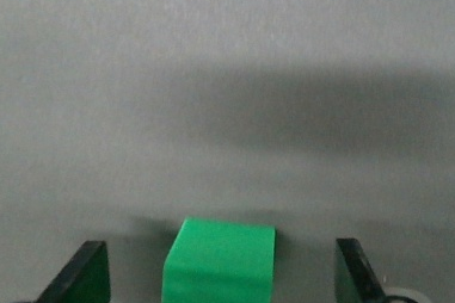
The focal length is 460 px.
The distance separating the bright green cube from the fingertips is 0.02 m.
